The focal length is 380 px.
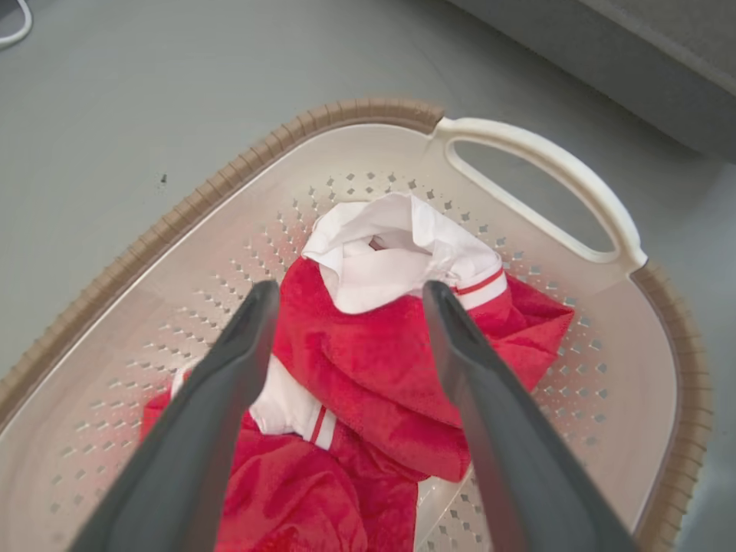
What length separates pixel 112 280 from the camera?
0.556 ft

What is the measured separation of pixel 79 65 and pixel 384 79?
1.101ft

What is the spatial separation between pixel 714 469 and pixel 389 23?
0.532 metres

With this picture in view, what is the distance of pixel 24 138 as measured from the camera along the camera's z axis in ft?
1.183

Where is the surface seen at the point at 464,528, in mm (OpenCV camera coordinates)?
(58, 151, 225)

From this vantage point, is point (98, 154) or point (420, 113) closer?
point (420, 113)

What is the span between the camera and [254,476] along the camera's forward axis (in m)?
0.193

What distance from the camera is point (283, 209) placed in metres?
0.230

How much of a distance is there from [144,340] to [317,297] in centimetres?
10.2

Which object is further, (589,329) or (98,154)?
(98,154)

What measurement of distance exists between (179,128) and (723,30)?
0.440 metres

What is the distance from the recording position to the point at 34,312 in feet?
1.026

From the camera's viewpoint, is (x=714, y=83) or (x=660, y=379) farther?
(x=714, y=83)

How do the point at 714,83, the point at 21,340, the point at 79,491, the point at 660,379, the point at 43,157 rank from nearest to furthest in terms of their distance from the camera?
the point at 660,379 < the point at 79,491 < the point at 714,83 < the point at 21,340 < the point at 43,157

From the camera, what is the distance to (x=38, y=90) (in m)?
0.377

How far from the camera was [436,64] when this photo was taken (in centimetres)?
40.1

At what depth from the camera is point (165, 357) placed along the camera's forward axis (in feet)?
0.780

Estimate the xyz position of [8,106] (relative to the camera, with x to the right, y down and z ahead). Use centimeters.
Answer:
(-38.0, -17.9, 37.0)

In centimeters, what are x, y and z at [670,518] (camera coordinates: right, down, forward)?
(10.6, 8.5, 12.9)

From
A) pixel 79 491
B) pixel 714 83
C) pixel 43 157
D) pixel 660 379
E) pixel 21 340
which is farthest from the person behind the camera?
pixel 43 157

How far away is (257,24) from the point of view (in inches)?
16.28

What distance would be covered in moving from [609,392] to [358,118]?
18.9cm

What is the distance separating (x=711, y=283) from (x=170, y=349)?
458mm
